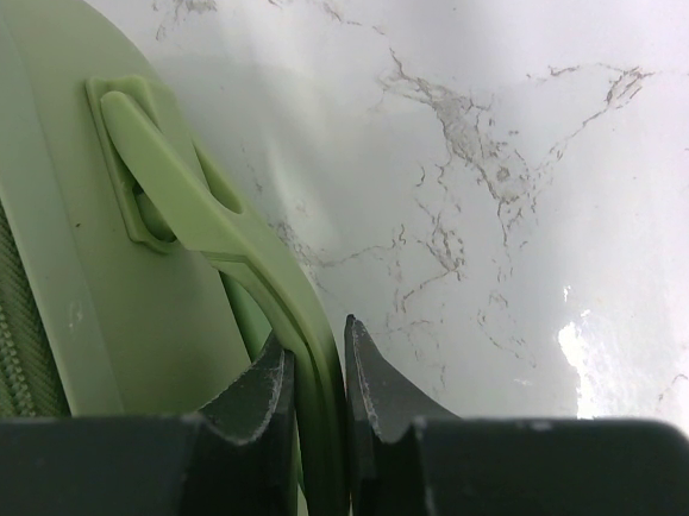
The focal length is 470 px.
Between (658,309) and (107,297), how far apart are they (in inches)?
6.25

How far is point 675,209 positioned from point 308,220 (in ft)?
0.406

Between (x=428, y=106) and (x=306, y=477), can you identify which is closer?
(x=306, y=477)

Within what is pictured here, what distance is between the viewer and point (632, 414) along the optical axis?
0.155m

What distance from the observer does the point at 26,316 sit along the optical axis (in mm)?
80

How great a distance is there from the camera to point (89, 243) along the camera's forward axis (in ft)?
0.308

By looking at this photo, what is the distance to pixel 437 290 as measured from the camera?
17.3 centimetres

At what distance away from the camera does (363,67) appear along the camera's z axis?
0.172m

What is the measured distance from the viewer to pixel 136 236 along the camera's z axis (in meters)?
0.108

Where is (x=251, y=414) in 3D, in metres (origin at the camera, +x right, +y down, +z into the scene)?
(-0.015, 0.026, 0.076)

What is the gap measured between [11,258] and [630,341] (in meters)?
0.171

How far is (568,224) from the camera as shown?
0.509 feet

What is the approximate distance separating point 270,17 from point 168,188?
0.112m

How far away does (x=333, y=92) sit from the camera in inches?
6.99

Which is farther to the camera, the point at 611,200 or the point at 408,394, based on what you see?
the point at 611,200

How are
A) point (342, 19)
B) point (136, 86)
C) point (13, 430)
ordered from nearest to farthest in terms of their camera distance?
1. point (13, 430)
2. point (136, 86)
3. point (342, 19)

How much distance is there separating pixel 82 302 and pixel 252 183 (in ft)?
0.379

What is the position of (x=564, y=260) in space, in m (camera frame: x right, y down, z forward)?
(0.073, 0.001, 0.157)

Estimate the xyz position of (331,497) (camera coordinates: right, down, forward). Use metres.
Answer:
(-0.003, 0.057, 0.110)

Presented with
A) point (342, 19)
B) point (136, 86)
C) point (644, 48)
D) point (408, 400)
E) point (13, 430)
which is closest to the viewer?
point (13, 430)

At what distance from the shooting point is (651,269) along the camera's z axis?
14.8 centimetres

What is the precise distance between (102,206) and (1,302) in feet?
0.098
